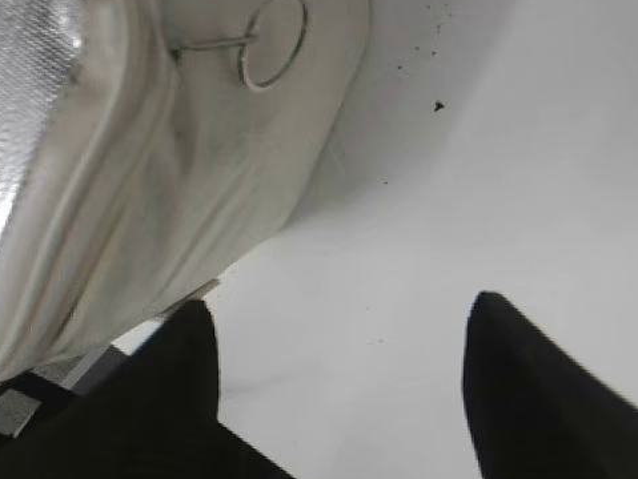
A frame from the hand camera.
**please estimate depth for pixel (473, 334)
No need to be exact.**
0.11 metres

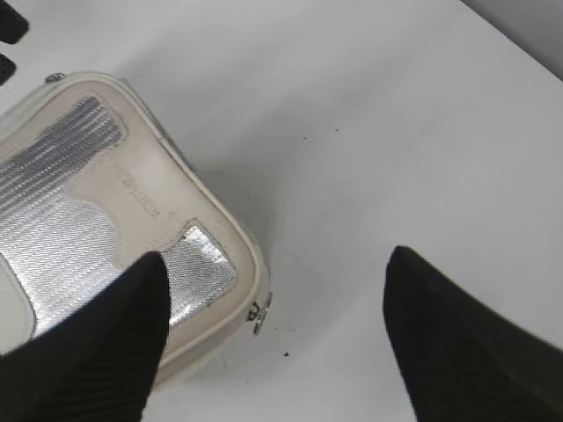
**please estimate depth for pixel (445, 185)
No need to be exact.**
0.37 metres

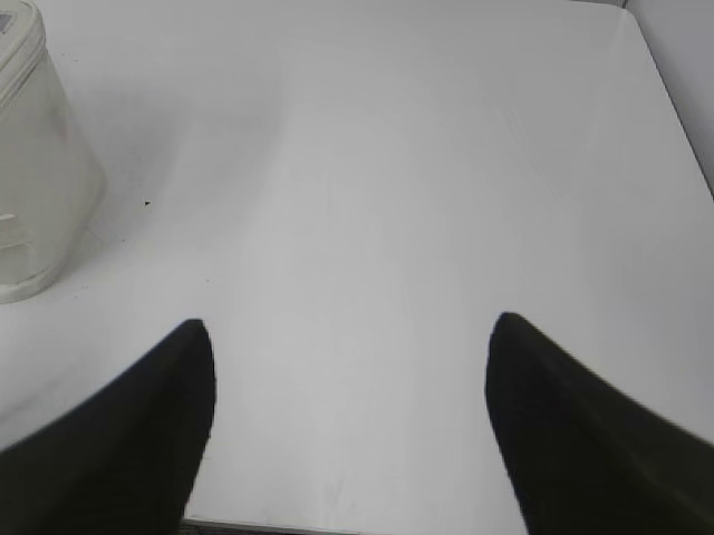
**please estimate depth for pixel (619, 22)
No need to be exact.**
0.60 metres

